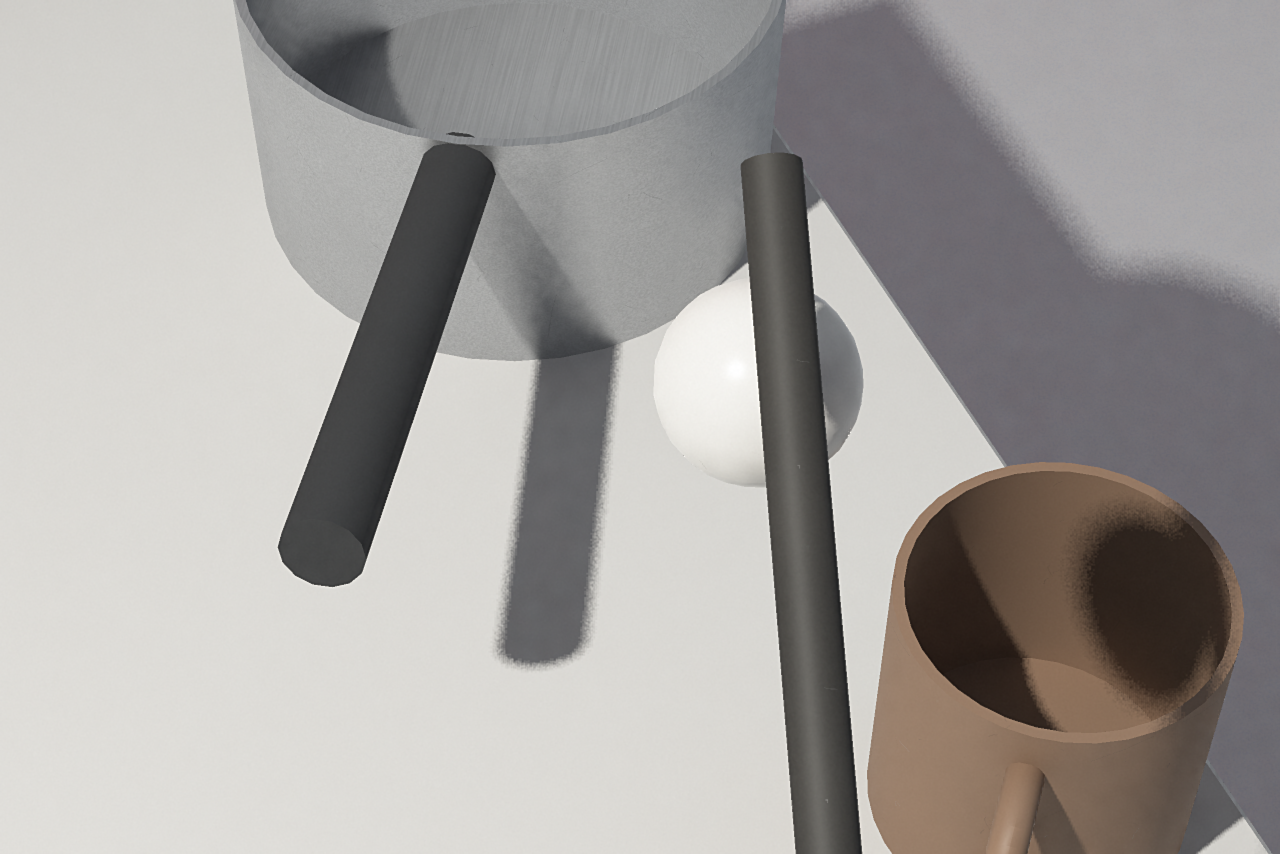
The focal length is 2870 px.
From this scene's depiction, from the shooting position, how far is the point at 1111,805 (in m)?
0.72

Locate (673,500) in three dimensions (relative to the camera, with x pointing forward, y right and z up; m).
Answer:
(0.857, 0.010, -0.022)

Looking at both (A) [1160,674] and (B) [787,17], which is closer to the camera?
(A) [1160,674]

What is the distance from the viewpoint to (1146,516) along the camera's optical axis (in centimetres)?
75.4

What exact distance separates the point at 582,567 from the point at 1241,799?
0.94 metres

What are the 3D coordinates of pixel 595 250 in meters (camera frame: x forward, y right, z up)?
(0.859, -0.013, 0.053)

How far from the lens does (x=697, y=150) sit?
33.50 inches

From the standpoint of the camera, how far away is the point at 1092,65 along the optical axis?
6.857ft

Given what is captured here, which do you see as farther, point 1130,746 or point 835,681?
point 1130,746

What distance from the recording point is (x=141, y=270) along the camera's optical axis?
3.003 feet

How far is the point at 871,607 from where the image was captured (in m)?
0.83

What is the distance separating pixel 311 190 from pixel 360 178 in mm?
29

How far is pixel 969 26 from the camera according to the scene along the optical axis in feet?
6.94

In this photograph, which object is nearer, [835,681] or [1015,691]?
[835,681]

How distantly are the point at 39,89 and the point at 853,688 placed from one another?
0.36 m

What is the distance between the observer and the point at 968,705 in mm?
704

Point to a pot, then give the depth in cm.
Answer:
[535,205], 83.8 cm

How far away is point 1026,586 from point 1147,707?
1.99 inches
